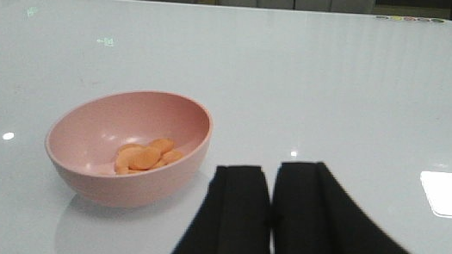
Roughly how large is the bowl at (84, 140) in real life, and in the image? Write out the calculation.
True size ≈ 12.1 cm
Edge pixels: (46, 149), (207, 149)
Apparent size = 207 − 46 = 161 px
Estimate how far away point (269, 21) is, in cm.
83.9
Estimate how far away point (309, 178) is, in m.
0.101
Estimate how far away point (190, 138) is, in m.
0.401
